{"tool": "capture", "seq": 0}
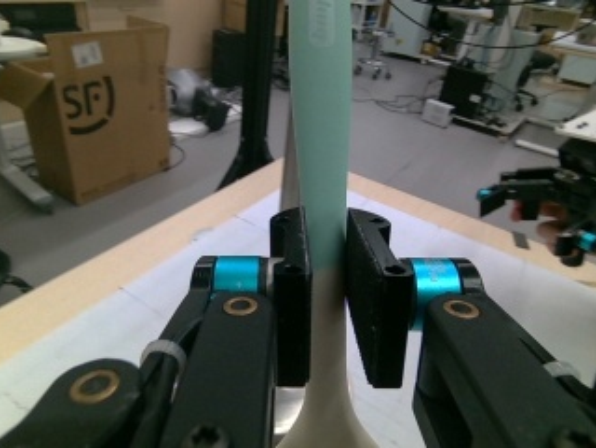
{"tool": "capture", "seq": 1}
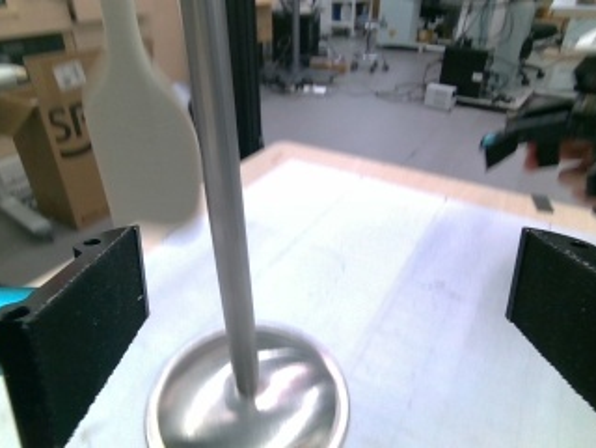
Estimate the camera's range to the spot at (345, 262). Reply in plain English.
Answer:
Maybe 0.44 m.
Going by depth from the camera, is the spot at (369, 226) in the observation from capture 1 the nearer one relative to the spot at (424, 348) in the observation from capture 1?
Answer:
no
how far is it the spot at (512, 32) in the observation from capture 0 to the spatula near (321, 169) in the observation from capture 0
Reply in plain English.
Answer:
Roughly 3.89 m in a straight line.
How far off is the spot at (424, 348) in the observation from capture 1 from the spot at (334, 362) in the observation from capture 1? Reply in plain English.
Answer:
About 0.08 m, straight-line.
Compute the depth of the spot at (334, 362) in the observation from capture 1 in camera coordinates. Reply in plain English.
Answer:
It's 0.33 m away.
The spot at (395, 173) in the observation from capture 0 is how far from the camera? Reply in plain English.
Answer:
It's roughly 2.34 m from the lens.
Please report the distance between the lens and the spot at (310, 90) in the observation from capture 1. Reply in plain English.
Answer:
Maybe 3.47 m.
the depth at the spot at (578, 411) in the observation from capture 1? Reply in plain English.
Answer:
The spot at (578, 411) in the observation from capture 1 sits about 0.30 m away.
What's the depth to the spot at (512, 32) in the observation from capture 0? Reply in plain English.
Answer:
About 3.25 m.
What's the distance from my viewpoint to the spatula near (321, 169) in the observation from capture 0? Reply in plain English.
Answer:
About 0.10 m from the camera.
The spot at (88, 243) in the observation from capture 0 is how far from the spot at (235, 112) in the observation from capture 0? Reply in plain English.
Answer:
1.58 m
